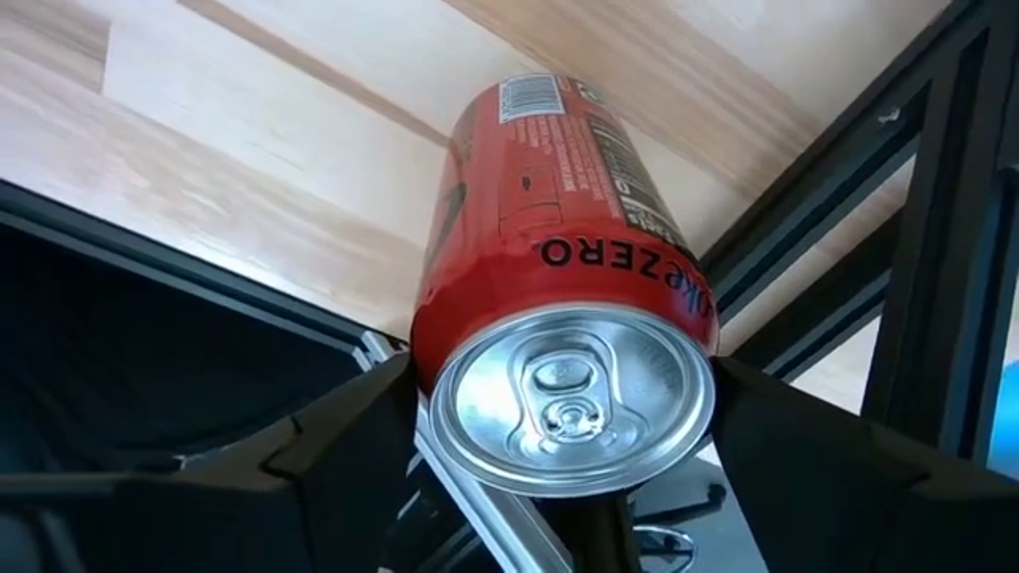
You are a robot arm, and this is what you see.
how wide the red aluminium cola can at pixel column 564, row 331 is in cm?
5.5
need distance the thin black bar at pixel column 865, row 145 to the red aluminium cola can at pixel column 564, row 331
Use cm.
15.8
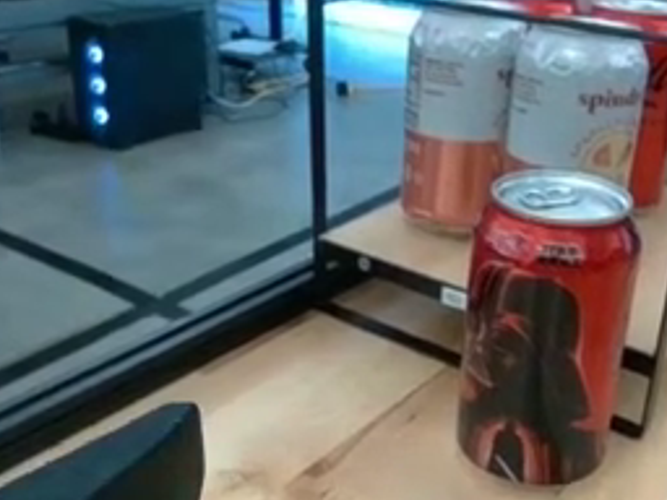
how wide the red can at pixel column 556, row 243 is in cm?
6.1
need distance the red can at pixel column 556, row 243 to the white Spindrift can at pixel column 579, row 69
Use cm.
11.8
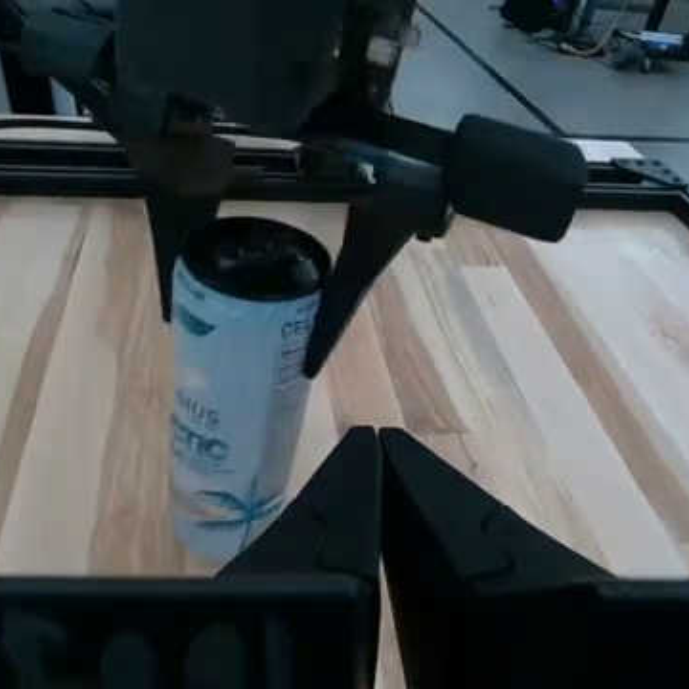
how wide the can at pixel column 249, row 274 is in cm?
5.0
